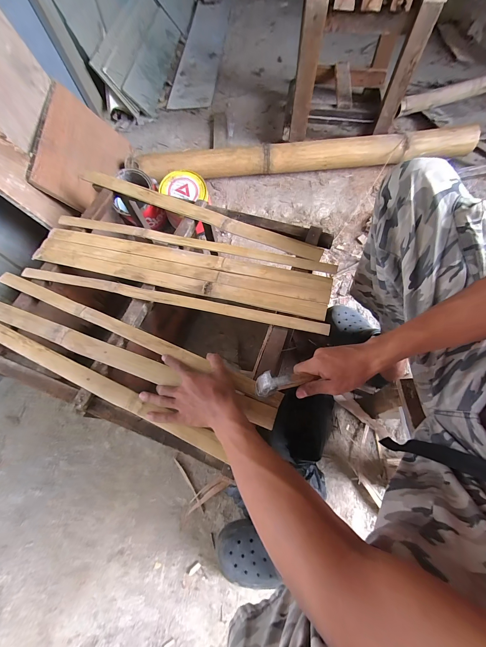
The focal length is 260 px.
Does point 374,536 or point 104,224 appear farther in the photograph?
point 104,224

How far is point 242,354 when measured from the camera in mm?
762

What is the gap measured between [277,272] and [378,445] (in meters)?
0.521

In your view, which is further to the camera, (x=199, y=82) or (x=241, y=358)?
(x=199, y=82)

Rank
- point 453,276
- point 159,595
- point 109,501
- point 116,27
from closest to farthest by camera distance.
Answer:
point 453,276
point 159,595
point 109,501
point 116,27

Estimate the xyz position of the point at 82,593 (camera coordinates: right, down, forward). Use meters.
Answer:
(-0.360, 0.615, 0.585)

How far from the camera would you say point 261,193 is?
0.986 meters

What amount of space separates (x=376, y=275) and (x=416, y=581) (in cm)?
50.1

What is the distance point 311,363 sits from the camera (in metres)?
0.387

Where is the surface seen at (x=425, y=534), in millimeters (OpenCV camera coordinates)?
(200, 231, 263)

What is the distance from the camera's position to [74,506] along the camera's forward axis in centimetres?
65.4

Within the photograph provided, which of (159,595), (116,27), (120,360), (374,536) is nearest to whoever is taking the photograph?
(374,536)

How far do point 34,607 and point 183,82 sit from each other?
1.932m

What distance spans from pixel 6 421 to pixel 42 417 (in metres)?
0.108

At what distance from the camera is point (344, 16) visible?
755mm

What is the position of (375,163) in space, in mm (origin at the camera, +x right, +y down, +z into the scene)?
(510, -610, 965)

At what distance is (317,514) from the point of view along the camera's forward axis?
20.6 cm

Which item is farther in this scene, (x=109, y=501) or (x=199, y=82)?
(x=199, y=82)

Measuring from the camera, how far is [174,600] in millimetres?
553

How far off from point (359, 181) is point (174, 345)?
959 mm

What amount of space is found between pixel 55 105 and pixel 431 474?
133.9 centimetres

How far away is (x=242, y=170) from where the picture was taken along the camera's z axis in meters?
0.976

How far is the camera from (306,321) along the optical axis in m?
0.488
